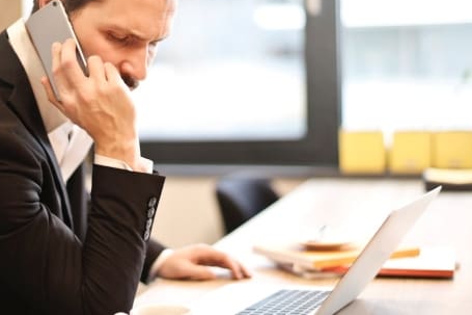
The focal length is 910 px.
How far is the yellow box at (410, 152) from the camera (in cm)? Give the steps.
Edges: (410, 130), (410, 174)
True span ≈ 15.6 cm
Span in pixels = 174 − 130 = 44 px
Depth = focal length × true span ÷ span in pixels = 910 × 15.6 ÷ 44 = 322.6 cm
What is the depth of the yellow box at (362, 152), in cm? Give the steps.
Edges: (338, 153), (386, 153)
True span ≈ 17.0 cm
Span in pixels = 386 − 338 = 48 px
Depth = focal length × true span ÷ span in pixels = 910 × 17.0 ÷ 48 = 322.3 cm
